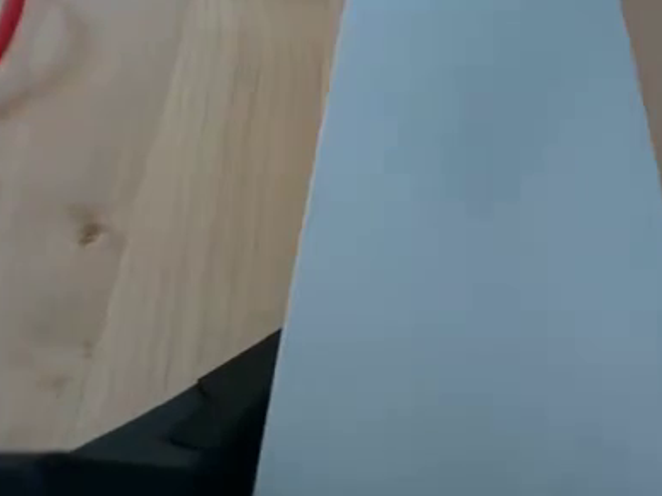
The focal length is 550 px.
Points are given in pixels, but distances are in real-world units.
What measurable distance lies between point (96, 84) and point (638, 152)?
0.478ft

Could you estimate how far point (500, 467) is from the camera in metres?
0.060

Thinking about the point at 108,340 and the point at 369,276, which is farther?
the point at 108,340

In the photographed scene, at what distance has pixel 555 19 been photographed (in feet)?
0.307

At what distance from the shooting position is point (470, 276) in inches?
2.80

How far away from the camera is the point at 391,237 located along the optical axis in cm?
7.5

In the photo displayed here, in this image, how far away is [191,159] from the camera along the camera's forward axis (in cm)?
14.9

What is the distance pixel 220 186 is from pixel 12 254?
0.159 feet

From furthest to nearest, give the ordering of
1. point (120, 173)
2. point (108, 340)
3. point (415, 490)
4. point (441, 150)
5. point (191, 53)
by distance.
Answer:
point (191, 53), point (120, 173), point (108, 340), point (441, 150), point (415, 490)

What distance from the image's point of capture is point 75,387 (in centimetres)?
12.0

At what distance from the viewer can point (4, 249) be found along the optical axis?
0.457 ft

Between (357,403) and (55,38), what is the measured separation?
162 mm

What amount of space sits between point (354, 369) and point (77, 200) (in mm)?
104

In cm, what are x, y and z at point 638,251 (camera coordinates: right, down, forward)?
(4.2, 0.1, 7.1)

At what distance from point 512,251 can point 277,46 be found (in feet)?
0.397

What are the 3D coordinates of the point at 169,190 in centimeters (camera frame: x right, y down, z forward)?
(-3.9, -1.4, 14.4)

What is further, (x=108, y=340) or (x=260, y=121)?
(x=260, y=121)

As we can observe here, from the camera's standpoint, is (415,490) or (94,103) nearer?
(415,490)

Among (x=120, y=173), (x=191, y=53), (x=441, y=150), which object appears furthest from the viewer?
(x=191, y=53)

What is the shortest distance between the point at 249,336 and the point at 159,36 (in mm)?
104

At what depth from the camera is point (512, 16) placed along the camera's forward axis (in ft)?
0.311

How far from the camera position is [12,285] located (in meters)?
0.134

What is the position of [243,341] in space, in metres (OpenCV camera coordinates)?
(-0.018, 0.020, 0.122)
